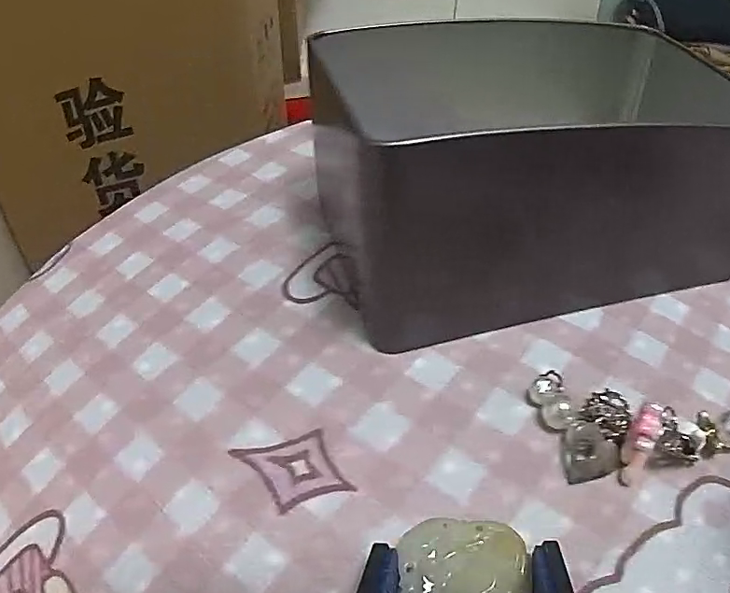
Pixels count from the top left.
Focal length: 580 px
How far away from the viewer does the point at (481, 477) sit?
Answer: Approximately 5.4 inches.
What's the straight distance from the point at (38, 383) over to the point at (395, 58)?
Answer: Looks like 6.6 inches.
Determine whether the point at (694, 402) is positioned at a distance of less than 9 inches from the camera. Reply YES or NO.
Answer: YES
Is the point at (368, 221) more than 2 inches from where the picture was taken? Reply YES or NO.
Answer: YES
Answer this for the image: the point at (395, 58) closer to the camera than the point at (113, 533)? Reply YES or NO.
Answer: NO
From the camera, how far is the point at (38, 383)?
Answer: The point at (38, 383) sits about 6.8 inches away.
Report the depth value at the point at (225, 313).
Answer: The depth is 7.4 inches.
